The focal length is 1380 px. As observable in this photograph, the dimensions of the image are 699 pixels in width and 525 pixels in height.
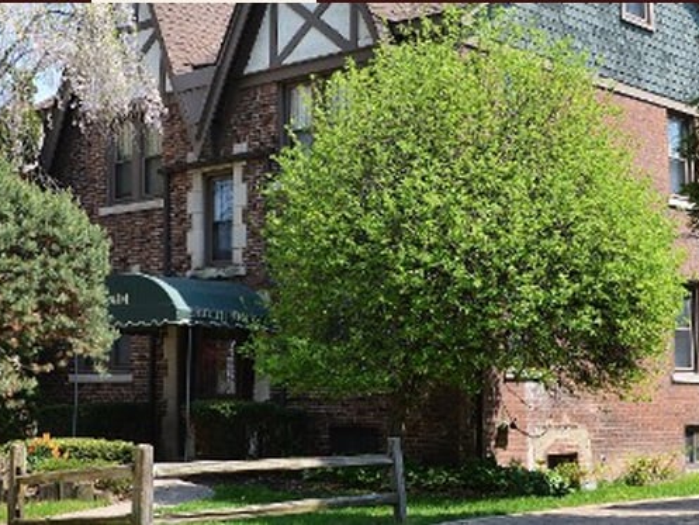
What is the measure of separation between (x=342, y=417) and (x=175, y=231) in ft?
17.3

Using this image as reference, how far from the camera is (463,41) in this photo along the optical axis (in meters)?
19.5

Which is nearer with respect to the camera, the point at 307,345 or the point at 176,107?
the point at 307,345

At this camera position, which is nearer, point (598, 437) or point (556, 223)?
point (556, 223)

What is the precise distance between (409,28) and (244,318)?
512 centimetres

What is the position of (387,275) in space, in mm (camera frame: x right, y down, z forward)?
(472, 158, 17157)

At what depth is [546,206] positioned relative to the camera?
56.5 feet

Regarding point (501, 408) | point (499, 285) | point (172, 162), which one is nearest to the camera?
point (499, 285)

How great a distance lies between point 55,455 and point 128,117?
7.29 m

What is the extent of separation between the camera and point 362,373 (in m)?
17.6

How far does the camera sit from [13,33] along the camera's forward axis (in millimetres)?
20245

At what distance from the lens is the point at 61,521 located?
12650mm

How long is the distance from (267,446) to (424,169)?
5.96 metres

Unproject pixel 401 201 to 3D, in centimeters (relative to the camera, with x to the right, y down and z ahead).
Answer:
(66, -76, 1741)

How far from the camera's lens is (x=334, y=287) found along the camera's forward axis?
57.6 ft

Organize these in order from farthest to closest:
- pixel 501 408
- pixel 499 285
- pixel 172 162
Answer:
pixel 172 162 → pixel 501 408 → pixel 499 285

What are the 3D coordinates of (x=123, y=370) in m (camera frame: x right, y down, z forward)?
(-4.21, 2.01, 25.45)

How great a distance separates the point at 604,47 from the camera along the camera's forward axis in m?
23.3

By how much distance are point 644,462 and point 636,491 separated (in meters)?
2.46

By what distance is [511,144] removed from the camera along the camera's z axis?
17915mm

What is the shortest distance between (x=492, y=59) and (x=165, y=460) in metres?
9.10

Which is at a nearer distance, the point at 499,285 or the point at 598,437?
the point at 499,285

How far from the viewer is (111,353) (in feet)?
84.5
